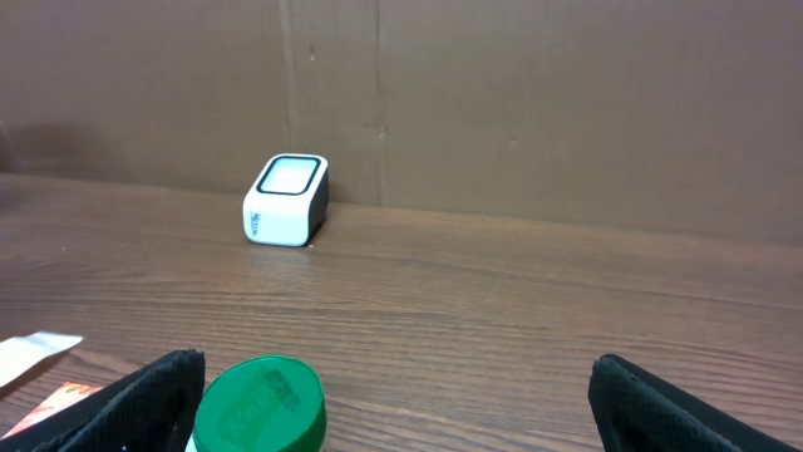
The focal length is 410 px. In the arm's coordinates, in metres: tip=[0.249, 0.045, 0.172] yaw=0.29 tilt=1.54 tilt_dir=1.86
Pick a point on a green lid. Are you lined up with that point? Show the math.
Green lid: pixel (260, 408)
Going straight down, the gripper lands: below the picture
Error right in the picture ~ -0.070 m
Error up in the picture ~ 0.074 m
Picture right, in the arm's axes = (cos(yaw), sin(yaw)) = (cos(0.29), sin(0.29)) = (0.958, 0.286)
Picture up, in the arm's axes = (-sin(yaw), cos(yaw)) = (-0.286, 0.958)
Move = error right * picture right + error up * picture up = -0.070 * (0.958, 0.286) + 0.074 * (-0.286, 0.958) = (-0.088, 0.051) m
New position = tip + move = (0.249, 0.045) + (-0.088, 0.051) = (0.161, 0.096) m
Distance to move = sqrt((-0.088)**2 + 0.051**2) = 0.102 m
Lined up (within 0.02 m)? 0.102 >= 0.02, so no
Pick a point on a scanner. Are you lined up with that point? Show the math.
Scanner: pixel (285, 200)
Going straight down, the gripper lands: below the picture
Error right in the picture ~ -0.143 m
Error up in the picture ~ 0.404 m
Picture right, in the arm's axes = (cos(yaw), sin(yaw)) = (cos(0.29), sin(0.29)) = (0.958, 0.286)
Picture up, in the arm's axes = (-sin(yaw), cos(yaw)) = (-0.286, 0.958)
Move = error right * picture right + error up * picture up = -0.143 * (0.958, 0.286) + 0.404 * (-0.286, 0.958) = (-0.253, 0.346) m
New position = tip + move = (0.249, 0.045) + (-0.253, 0.346) = (-0.004, 0.391) m
Distance to move = sqrt((-0.253)**2 + 0.346**2) = 0.429 m
Lined up (within 0.02 m)? 0.429 >= 0.02, so no
